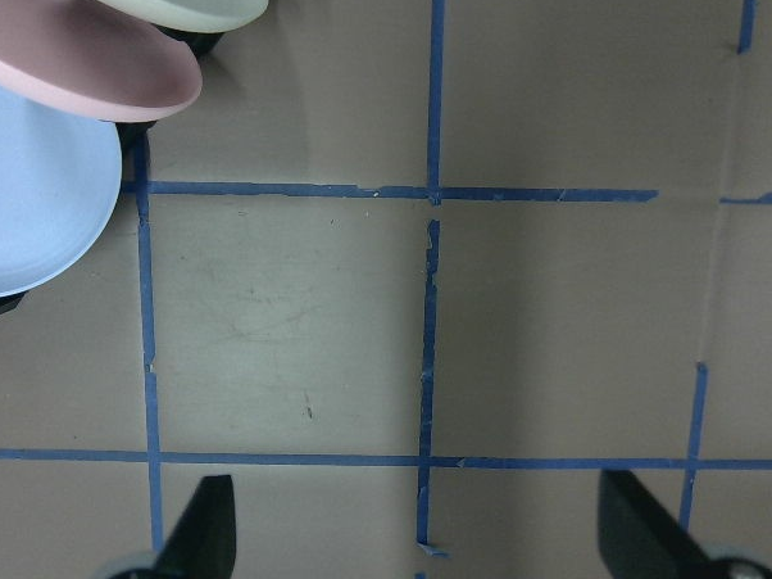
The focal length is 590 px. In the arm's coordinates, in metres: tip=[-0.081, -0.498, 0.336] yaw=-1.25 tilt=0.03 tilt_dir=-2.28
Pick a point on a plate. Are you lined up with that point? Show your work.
Plate: pixel (35, 167)
Where the gripper would land: (375, 283)
Gap right in the picture: about -0.265 m
Gap up in the picture: about 0.102 m
Picture right, in the arm's axes = (cos(yaw), sin(yaw)) = (cos(-1.25), sin(-1.25)) = (0.315, -0.949)
Picture up, in the arm's axes = (-sin(yaw), cos(yaw)) = (0.949, 0.315)
Move = gap right * picture right + gap up * picture up = -0.265 * (0.315, -0.949) + 0.102 * (0.949, 0.315) = (0.013, 0.284) m
Goal = tip + move = (-0.081, -0.498) + (0.013, 0.284) = (-0.068, -0.214) m
Distance to move = sqrt(0.013^2 + 0.284^2) = 0.284 m
Lined up (within 0.02 m)? 0.284 >= 0.02, so no
